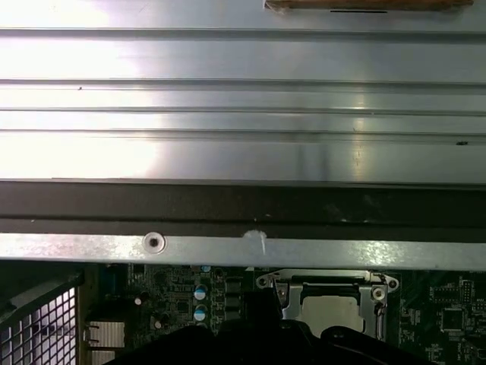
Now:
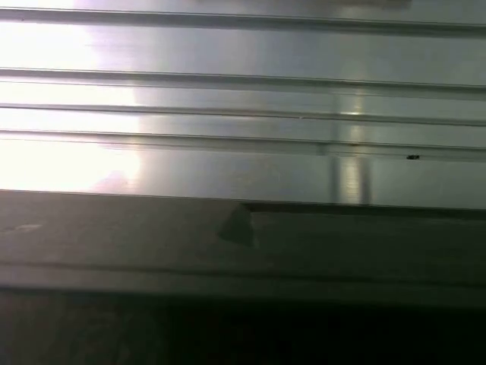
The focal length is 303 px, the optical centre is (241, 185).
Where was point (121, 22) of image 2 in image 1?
[224, 37]
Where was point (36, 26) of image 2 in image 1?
[154, 43]
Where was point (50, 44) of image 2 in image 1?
[166, 57]
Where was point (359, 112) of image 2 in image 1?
[417, 107]
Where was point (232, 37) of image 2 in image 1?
[316, 48]
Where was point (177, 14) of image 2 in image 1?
[271, 30]
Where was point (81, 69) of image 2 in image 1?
[191, 77]
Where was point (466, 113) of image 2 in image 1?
out of view
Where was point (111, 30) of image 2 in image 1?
[216, 44]
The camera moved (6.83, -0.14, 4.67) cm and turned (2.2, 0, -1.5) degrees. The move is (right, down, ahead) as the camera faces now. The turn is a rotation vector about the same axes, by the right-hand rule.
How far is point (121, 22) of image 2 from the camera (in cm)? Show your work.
Same point in image 1: (224, 37)
Lens distortion: small
Corrected for the turn = (224, 37) rotated by (-2.2, 0, 1.5) degrees = (228, 51)
Parallax in x = 228 − 121 = 107 px
Pixels from centre = 228 − 241 = -13 px
Depth = (focal length × move right − pixels from centre × move ahead) ÷ parallax = (303 × 6.83 − (-13) × 4.67) ÷ 107 = (2069.49 − (-60.71)) ÷ 107 = 2130.2 ÷ 107 = 19.9 cm
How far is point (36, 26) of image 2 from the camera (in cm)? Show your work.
Same point in image 1: (154, 43)
Lens distortion: small
Corrected for the turn = (154, 43) rotated by (-2.2, 0, 1.5) degrees = (159, 55)
Parallax in x = 159 − 36 = 123 px
Pixels from centre = 159 − 241 = -82 px
Depth = (focal length × move right − pixels from centre × move ahead) ÷ parallax = (303 × 6.83 − (-82) × 4.67) ÷ 123 = (2069.49 − (-382.94)) ÷ 123 = 2452.43 ÷ 123 = 19.9 cm
